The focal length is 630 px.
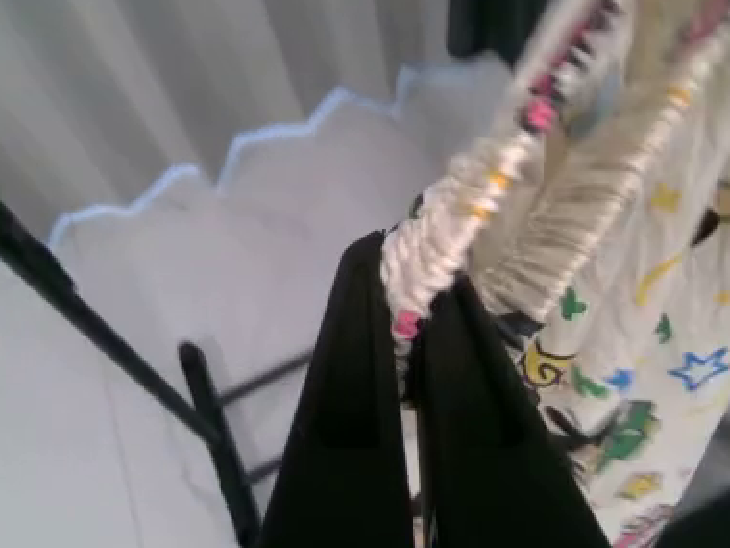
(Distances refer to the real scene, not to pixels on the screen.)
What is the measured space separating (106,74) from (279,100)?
344mm

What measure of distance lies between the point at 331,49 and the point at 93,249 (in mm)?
637

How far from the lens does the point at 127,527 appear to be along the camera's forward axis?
91.6 cm

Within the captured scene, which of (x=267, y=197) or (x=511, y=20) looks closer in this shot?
(x=511, y=20)

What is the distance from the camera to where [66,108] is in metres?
1.10

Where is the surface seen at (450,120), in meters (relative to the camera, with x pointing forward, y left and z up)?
(1.287, -0.175, 0.316)

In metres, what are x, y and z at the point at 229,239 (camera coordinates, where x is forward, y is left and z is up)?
(1.205, 0.265, 0.066)

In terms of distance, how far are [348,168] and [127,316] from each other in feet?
1.69

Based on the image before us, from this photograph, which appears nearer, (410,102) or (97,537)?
(97,537)

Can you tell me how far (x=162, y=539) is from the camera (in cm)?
90.0

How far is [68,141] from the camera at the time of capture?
1141 millimetres

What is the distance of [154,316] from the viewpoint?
1.13 metres

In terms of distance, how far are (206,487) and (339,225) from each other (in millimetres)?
520

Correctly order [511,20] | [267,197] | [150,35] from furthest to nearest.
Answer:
[267,197] → [150,35] → [511,20]

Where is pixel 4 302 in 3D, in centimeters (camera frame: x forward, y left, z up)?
(119.3, 71.2, -5.8)

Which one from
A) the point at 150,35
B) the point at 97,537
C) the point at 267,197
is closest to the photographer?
the point at 97,537

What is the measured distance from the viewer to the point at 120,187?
4.111 ft

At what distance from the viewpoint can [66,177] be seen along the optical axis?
1.21m

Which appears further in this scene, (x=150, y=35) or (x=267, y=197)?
(x=267, y=197)

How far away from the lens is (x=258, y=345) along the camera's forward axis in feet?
3.49

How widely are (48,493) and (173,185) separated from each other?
64.0 cm

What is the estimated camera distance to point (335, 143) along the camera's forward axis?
130.0 centimetres

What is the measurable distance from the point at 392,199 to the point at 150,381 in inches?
24.35
